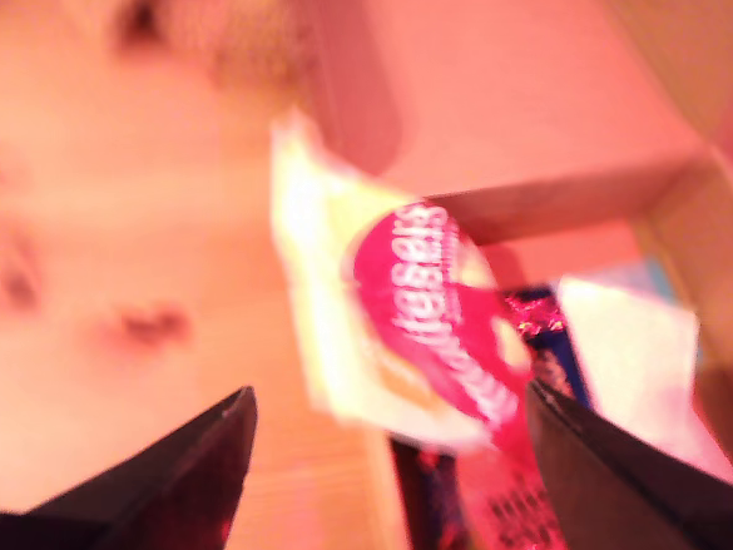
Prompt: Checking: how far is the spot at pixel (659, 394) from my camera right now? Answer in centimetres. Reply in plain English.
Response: The estimated depth of the spot at pixel (659, 394) from the camera is 29.7 centimetres.

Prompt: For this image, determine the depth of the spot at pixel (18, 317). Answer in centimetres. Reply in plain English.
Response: The spot at pixel (18, 317) sits 30.1 centimetres from the camera.

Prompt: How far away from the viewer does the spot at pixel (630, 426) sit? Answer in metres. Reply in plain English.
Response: The camera is separated from the spot at pixel (630, 426) by 0.290 metres.

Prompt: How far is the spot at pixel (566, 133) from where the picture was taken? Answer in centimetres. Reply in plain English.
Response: The estimated depth of the spot at pixel (566, 133) from the camera is 28.9 centimetres.

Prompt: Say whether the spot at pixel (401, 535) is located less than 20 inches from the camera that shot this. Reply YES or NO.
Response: YES.

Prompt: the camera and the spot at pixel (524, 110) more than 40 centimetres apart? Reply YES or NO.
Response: NO.

